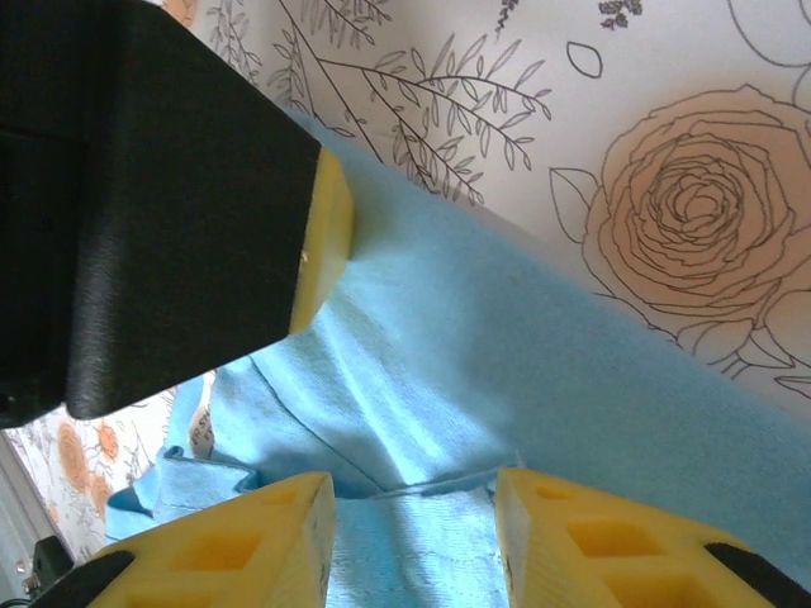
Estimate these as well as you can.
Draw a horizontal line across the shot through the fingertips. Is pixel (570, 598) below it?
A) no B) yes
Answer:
B
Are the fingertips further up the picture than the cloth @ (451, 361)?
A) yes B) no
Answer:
B
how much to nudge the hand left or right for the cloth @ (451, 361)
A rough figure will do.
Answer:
right: 0.01 meters
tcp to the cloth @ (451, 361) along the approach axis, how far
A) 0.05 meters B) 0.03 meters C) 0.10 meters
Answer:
B
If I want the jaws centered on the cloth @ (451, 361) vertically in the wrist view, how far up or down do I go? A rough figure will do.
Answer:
up: 0.01 meters
